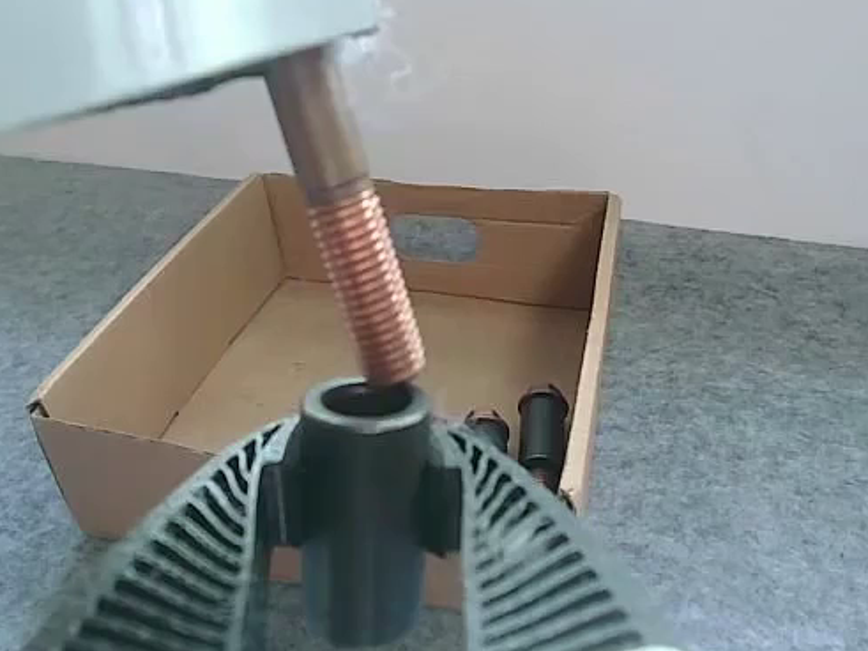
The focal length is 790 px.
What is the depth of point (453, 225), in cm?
38.9
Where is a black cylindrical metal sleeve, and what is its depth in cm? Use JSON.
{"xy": [363, 432], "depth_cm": 10.7}
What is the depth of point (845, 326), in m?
0.37
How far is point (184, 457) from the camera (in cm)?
25.0
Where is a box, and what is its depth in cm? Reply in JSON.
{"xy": [213, 347], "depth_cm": 35.9}
